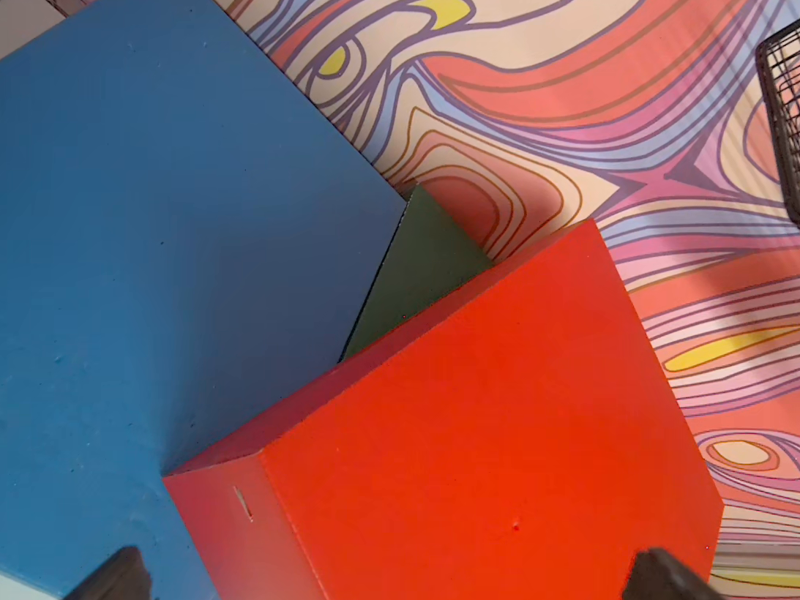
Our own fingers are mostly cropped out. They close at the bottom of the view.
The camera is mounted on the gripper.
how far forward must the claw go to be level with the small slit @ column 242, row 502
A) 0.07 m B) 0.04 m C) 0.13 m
A
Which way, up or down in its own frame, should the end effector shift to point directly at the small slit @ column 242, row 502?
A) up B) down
B
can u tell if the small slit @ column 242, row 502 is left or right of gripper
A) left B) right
A
